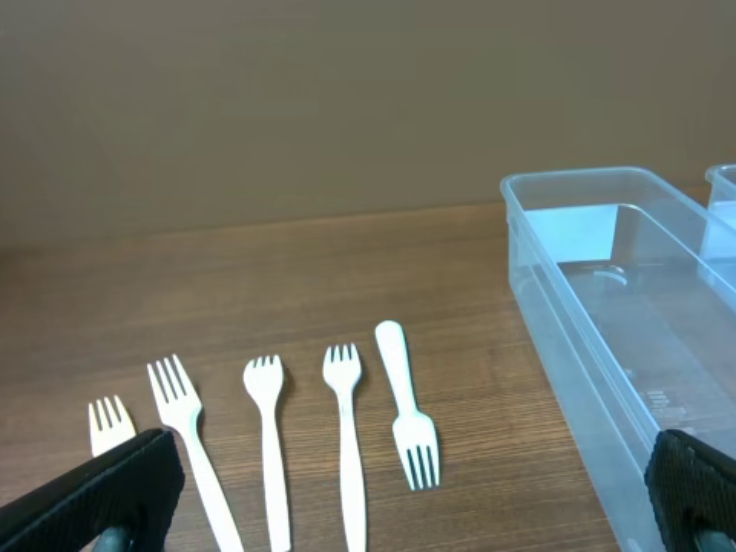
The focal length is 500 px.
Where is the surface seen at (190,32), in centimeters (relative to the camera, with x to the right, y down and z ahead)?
(-17.9, -24.9, 52.7)

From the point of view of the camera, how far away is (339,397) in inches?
13.93

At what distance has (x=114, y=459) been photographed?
0.268 feet

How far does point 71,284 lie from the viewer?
1.815 feet

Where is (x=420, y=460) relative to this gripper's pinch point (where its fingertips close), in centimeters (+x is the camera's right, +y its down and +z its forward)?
(2.4, 7.7, 20.1)

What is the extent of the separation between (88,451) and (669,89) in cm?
66.9

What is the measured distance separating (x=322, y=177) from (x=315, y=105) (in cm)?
8.5

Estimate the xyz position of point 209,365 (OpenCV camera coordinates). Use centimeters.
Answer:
(-12.4, 7.1, 40.7)

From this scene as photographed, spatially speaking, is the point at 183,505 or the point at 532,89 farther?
the point at 532,89

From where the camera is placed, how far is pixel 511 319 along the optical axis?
1.350 feet

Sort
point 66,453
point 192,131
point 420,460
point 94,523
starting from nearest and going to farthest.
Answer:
point 94,523 < point 420,460 < point 66,453 < point 192,131

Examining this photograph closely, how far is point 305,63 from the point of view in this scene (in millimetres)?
542

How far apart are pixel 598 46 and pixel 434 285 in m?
0.33

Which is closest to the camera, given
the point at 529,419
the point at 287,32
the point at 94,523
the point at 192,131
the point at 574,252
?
the point at 94,523

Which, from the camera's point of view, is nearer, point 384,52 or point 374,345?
point 374,345

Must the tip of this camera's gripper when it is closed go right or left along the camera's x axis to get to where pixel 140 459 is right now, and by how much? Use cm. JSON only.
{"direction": "left", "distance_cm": 4.6}

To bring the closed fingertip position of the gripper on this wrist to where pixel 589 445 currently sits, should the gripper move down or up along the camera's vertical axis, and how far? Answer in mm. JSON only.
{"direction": "down", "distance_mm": 64}

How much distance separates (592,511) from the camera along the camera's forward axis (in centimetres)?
25.8

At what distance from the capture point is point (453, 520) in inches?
10.46

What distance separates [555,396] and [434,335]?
0.361 ft

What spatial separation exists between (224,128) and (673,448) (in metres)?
0.58

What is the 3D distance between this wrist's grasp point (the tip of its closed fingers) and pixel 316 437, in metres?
0.25

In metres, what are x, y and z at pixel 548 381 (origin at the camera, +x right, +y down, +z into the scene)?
(0.129, 0.075, 0.344)

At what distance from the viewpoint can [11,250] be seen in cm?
64.4

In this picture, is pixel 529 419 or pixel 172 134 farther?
pixel 172 134

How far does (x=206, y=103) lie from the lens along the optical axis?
56.5cm

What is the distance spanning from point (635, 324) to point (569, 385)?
4.93 inches
